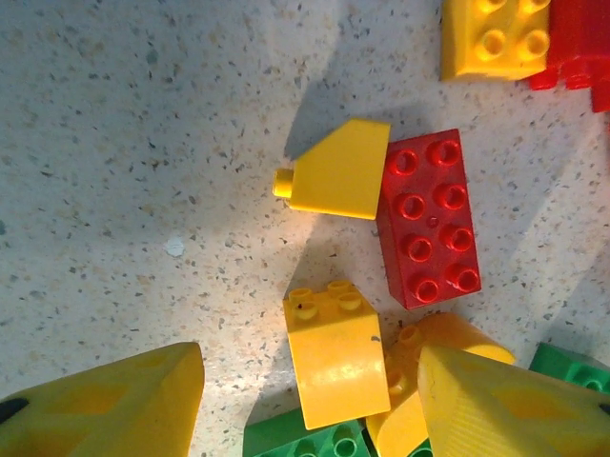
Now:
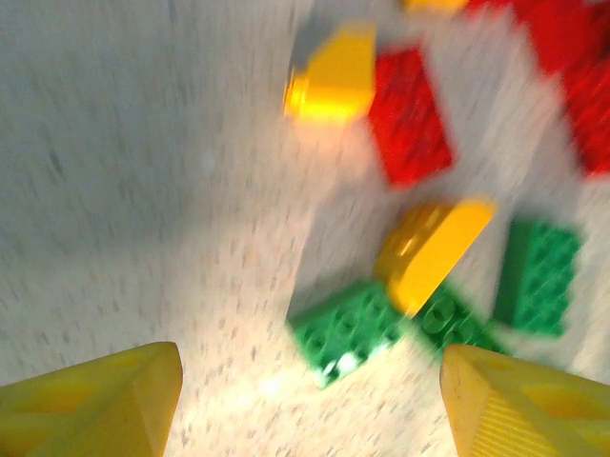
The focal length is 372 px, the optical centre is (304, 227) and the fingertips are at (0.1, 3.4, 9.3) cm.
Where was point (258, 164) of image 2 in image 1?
[235, 251]
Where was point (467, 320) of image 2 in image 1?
out of view
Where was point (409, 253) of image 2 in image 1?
[398, 395]
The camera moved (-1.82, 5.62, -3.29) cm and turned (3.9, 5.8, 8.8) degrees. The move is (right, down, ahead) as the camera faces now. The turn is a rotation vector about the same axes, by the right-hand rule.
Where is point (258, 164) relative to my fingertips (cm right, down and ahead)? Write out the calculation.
In image 1: (235, 251)
Lens distortion: small
Corrected for the turn = (235, 251) rotated by (-3.9, -5.8, -8.8) degrees = (201, 291)
Shift in y = 291 - 164 = 127 px
Pixels from centre = 291 - 227 = 64 px
Depth = (focal length * move down - pixels from centre * move ahead) / shift = (372 * 5.62 - 64 * (-3.29)) / 127 = (2090.64 - (-210.56)) / 127 = 2301.2 / 127 = 18.1 cm
Right of the camera = (x - centre x) * depth / focal length = (258 - 304) * 18.1 / 372 = -2.2 cm
Down from the camera = (y - centre y) * depth / focal length = (164 - 227) * 18.1 / 372 = -3.1 cm
Offset = (right, down, depth) - fingertips = (-2.2, -3.1, 18.1) - (0.1, 3.4, 9.3) = (-2.3, -6.5, 8.8) cm
Between the fingers? no
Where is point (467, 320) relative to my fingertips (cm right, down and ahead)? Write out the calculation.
In image 1: out of view, so can't triangulate
Depth ≈ 18.7 cm
Right of the camera = (x - centre x) * depth / focal length = (467 - 304) * 18.7 / 372 = 8.2 cm
Down from the camera = (y - centre y) * depth / focal length = (320 - 227) * 18.7 / 372 = 4.7 cm
Offset = (right, down, depth) - fingertips = (8.2, 4.7, 18.7) - (0.1, 3.4, 9.3) = (8.1, 1.3, 9.4) cm
Between the fingers? no
